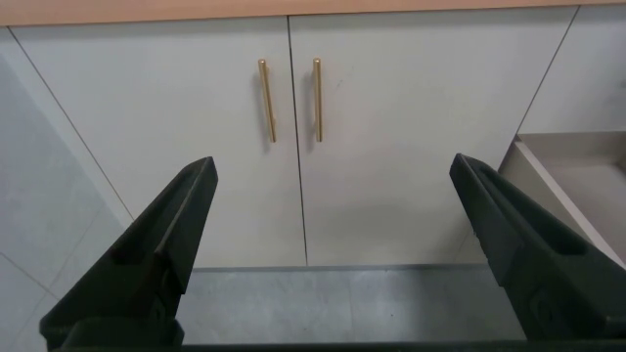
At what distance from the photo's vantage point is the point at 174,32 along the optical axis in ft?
1.426

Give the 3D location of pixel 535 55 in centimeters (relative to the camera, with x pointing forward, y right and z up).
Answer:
(46.9, 33.1, 18.4)

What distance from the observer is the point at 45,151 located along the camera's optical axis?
0.546 m

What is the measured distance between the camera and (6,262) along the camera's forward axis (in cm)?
49.5

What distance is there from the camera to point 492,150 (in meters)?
0.598

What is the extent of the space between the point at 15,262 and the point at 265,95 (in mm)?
487

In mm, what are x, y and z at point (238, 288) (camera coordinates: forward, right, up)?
(934, -219, -324)

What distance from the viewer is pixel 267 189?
65.3 cm

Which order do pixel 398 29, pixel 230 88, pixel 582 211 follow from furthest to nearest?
pixel 582 211, pixel 230 88, pixel 398 29

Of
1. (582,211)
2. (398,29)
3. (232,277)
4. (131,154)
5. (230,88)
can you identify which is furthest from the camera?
(232,277)

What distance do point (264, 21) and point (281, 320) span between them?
74.6 cm

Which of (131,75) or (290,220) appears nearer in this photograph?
(131,75)

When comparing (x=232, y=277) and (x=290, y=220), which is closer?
(x=290, y=220)

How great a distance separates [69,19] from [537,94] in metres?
0.703

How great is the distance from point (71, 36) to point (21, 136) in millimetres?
197

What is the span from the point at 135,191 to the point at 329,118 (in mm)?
427

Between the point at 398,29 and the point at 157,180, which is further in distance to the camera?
the point at 157,180

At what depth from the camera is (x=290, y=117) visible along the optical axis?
1.751ft

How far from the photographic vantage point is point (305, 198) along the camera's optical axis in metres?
0.672

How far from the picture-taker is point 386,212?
2.342 feet

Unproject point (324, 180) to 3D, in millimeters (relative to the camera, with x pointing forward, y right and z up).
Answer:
(639, 23, -3)

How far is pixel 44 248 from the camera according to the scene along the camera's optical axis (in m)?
0.557

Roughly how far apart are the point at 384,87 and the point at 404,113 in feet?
0.211
